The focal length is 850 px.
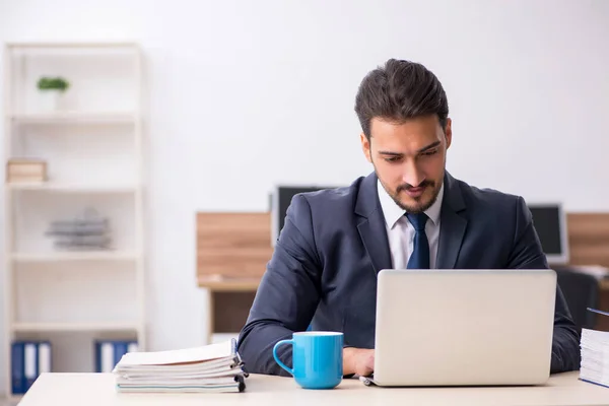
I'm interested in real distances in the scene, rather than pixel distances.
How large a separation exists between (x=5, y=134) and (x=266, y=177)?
1.47 m

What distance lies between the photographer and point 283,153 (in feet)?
15.9

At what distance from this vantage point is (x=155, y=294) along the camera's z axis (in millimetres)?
4824

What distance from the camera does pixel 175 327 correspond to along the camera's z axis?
482cm

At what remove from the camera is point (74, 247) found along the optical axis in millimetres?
4660

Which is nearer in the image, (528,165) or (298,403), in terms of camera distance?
(298,403)

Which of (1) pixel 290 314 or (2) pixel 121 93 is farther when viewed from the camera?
(2) pixel 121 93

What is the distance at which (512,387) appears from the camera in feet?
4.66

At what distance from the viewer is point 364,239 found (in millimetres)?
1912

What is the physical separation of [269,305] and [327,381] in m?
0.45

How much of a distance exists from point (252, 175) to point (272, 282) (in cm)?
297

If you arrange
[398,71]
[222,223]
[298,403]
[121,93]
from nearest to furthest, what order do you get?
[298,403] → [398,71] → [222,223] → [121,93]

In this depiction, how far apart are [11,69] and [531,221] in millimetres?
3619

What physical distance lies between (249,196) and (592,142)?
6.58 ft

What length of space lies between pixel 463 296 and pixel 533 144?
374 cm

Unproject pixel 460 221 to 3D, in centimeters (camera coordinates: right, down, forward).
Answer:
(35, 4, 193)

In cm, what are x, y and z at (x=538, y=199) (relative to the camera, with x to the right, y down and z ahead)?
(133, -2, 483)

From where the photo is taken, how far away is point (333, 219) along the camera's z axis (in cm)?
195

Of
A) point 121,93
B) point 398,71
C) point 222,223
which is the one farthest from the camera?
point 121,93

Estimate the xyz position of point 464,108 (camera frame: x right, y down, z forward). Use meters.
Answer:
(0.92, -0.55, 4.90)

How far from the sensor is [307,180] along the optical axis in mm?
4855

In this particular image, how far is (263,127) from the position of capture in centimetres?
484

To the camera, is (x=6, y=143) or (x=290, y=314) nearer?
(x=290, y=314)
